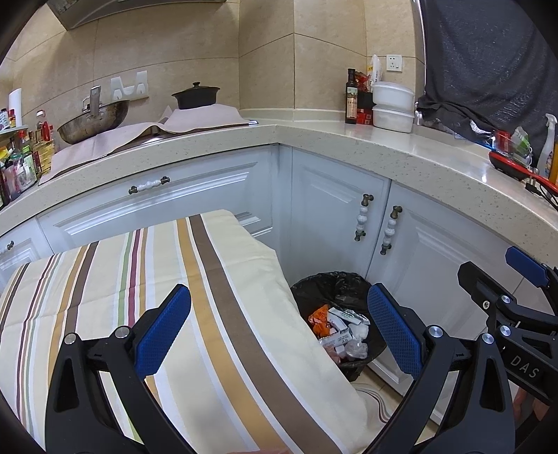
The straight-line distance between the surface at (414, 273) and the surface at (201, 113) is 776 mm.
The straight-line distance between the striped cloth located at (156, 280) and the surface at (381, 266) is 481 mm.
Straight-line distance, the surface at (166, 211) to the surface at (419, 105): 977 mm.
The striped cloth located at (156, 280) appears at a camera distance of 311 mm.
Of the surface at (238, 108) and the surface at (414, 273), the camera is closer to the surface at (414, 273).
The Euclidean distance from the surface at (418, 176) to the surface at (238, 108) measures 1042 mm.
